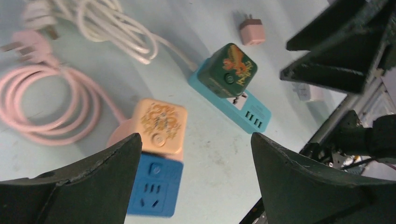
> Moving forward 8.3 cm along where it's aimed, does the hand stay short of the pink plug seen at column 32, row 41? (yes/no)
Yes
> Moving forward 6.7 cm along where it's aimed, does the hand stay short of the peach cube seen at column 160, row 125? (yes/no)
No
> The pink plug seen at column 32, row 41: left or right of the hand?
Pretty sure it's left.
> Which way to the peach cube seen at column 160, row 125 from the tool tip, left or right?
Left.
